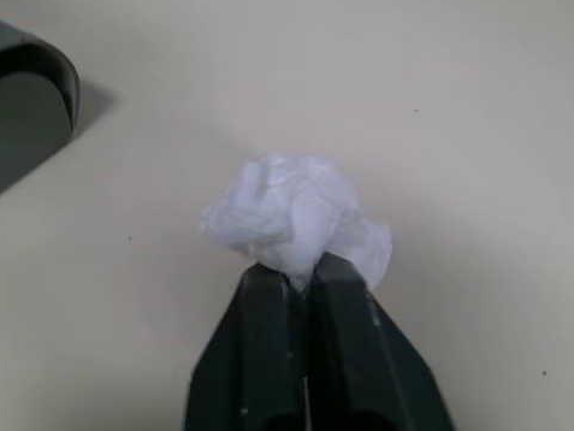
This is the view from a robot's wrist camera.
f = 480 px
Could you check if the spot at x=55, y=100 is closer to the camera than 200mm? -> Yep
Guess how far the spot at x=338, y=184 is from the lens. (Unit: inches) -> 3.7in
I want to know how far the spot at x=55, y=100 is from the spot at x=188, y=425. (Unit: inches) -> 4.2in
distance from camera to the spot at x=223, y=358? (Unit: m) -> 0.066m
